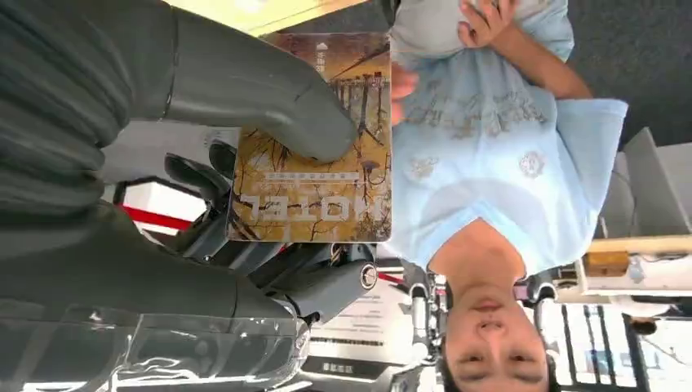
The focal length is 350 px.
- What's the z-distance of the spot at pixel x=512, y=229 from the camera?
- 60.1 cm
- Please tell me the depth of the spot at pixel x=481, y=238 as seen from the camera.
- 60.3 cm
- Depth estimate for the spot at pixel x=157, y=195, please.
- 297.9 cm
